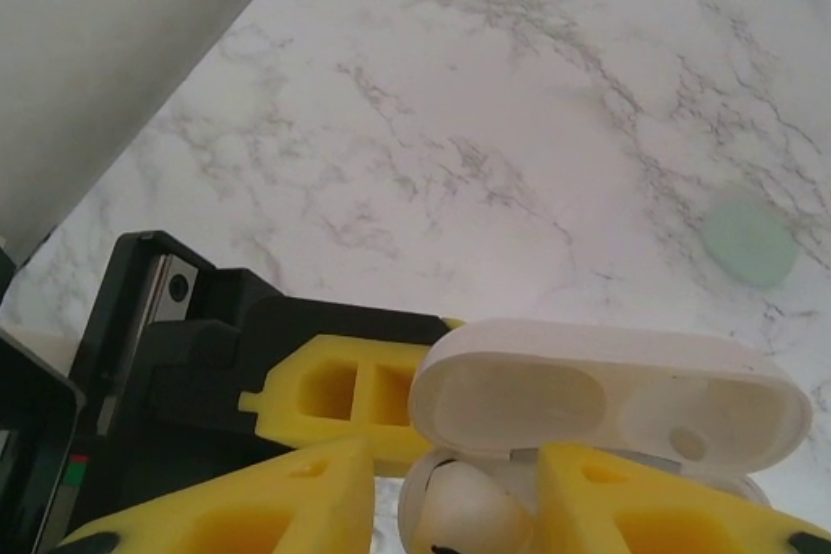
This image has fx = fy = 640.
<question>What's the sideways direction that gets the gripper in line with the small pale green bud?</question>
<answer>right</answer>
<question>which way does the white earbud move in the image to get to the small pale green bud, up or down?</question>
<answer>up</answer>
<question>hey, in this photo is the white earbud on the left or right side of the small pale green bud?</question>
<answer>left</answer>
<question>Is the white charging case located at 614,400 to the right of the white earbud or to the left of it, in the image?</question>
<answer>right</answer>
<question>Which direction on screen, down or up, brings the small pale green bud to the white charging case located at 614,400?</question>
<answer>down</answer>
